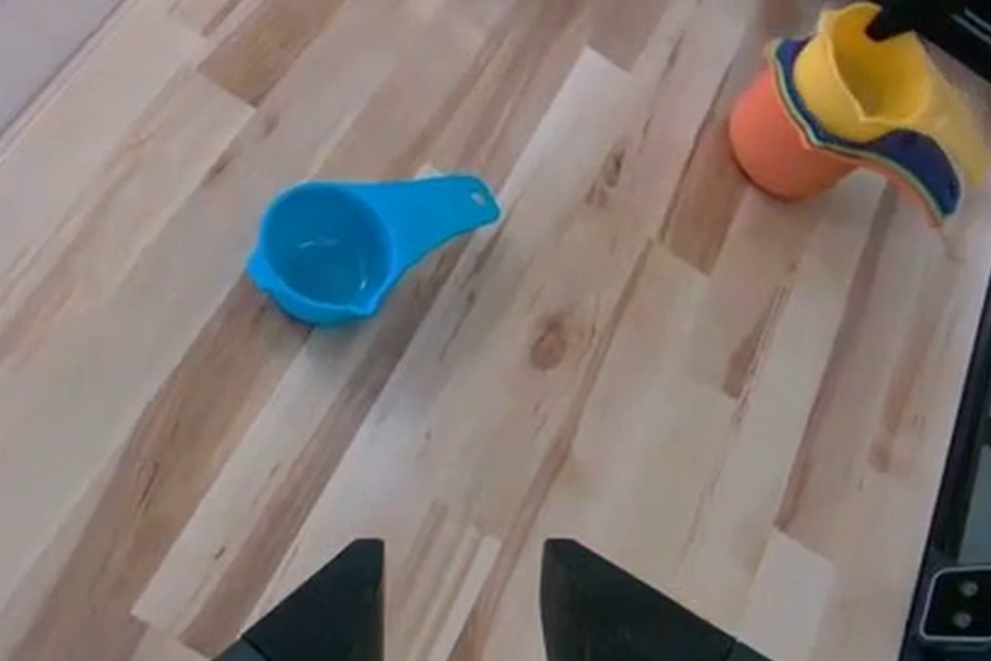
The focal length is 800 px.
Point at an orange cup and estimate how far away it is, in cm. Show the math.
Position in the image: (791, 167)
Opposite edges: (740, 99), (819, 193)
Apparent span = √((819 − 740)² + (193 − 99)²) = 123 px
True span ≈ 7.4 cm
Distance = focal length × true span / apparent span = 800 × 7.4 / 123 = 48.1 cm
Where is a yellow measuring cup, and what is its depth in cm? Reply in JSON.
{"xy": [872, 86], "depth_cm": 45.8}
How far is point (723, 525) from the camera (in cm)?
42.4
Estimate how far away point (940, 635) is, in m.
0.412
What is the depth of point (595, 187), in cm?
46.6
